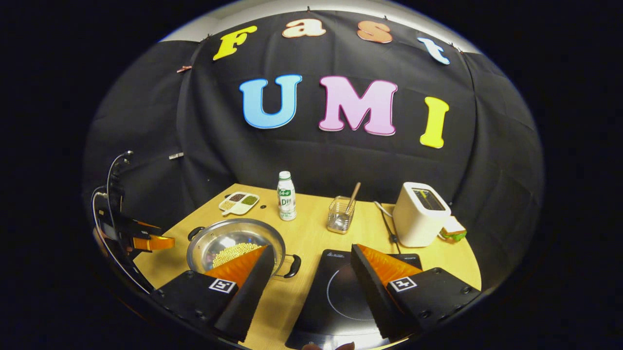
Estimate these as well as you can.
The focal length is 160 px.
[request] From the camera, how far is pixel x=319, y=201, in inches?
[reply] That's 28.4 inches.
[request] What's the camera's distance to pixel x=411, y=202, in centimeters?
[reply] About 41.6 centimeters from the camera.
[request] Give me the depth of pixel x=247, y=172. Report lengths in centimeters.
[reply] I'd say 84.6 centimeters.
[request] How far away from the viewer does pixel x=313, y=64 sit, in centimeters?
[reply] The camera is 59.1 centimeters from pixel x=313, y=64.
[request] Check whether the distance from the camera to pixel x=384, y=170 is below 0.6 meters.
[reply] No
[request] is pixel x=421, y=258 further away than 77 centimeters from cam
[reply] No
